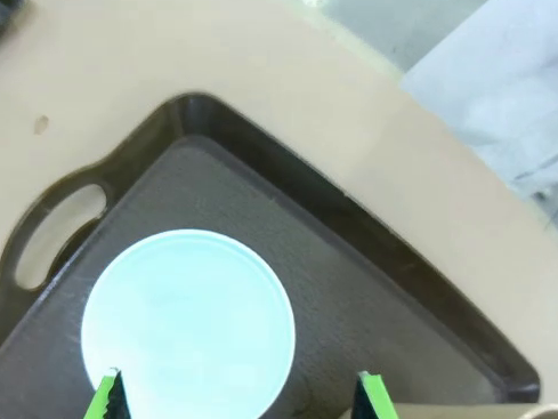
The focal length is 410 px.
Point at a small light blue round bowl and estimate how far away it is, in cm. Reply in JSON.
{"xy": [189, 336], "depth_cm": 21.7}
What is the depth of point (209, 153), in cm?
28.6
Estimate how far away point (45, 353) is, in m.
0.241
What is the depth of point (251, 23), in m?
0.323
